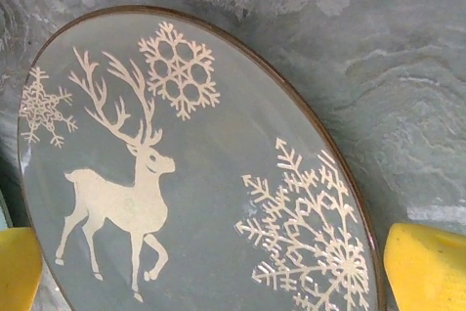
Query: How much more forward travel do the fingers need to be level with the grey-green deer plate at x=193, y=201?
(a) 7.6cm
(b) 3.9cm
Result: (a) 7.6cm
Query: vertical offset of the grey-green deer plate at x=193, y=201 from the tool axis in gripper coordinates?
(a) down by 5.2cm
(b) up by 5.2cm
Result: (a) down by 5.2cm
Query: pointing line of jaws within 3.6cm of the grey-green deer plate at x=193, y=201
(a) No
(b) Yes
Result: (a) No
